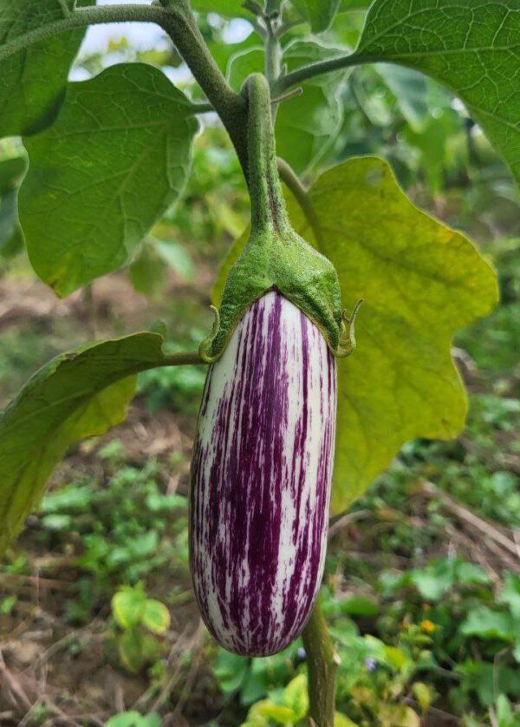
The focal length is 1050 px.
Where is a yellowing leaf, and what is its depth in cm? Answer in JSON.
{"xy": [393, 317], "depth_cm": 53.0}
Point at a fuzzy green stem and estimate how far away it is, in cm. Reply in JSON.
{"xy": [263, 160], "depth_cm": 41.9}
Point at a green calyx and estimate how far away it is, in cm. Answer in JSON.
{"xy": [277, 248], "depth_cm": 40.9}
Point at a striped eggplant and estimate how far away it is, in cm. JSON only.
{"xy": [263, 478], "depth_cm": 39.0}
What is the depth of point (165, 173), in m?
0.528
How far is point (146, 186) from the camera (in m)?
0.529
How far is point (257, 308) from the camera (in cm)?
40.4
